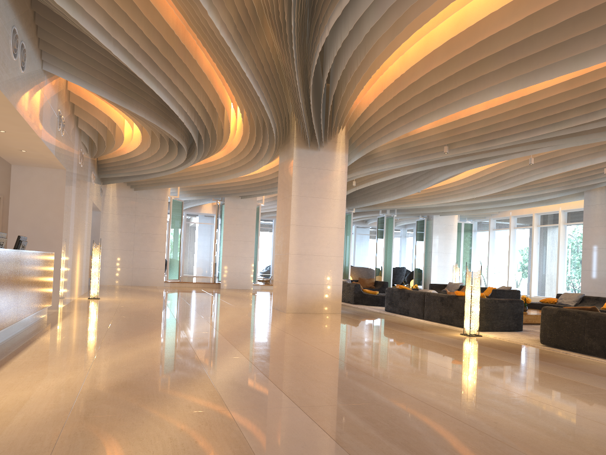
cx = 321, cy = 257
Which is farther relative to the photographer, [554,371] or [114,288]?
[114,288]

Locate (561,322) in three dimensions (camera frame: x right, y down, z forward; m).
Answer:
(3.32, 0.89, 7.24)

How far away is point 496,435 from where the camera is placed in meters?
3.30

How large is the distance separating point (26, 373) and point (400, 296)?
8.52 metres

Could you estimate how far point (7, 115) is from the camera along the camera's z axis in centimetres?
611

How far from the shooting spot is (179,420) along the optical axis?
10.9ft

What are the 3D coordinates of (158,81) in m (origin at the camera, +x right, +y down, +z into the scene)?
(-2.47, -2.67, 7.94)

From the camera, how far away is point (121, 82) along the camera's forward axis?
8.29 meters

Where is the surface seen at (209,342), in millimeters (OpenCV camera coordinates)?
(-1411, 1061, 6612)

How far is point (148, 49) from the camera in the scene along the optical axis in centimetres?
683

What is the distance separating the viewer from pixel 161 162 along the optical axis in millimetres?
14390

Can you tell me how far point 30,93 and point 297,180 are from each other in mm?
5670

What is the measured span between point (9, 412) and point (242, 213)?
57.0ft

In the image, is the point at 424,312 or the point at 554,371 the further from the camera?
the point at 424,312

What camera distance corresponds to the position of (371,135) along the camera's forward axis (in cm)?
1045

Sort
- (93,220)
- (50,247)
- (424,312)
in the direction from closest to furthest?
(50,247) → (424,312) → (93,220)

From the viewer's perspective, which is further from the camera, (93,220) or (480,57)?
(93,220)

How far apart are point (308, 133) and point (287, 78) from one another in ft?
6.47

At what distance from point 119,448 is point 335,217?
9031 millimetres

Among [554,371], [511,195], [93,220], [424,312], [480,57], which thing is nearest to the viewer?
[554,371]

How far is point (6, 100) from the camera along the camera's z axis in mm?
5499

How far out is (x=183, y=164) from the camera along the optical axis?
46.9 ft

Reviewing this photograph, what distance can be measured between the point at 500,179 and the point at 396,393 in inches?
468
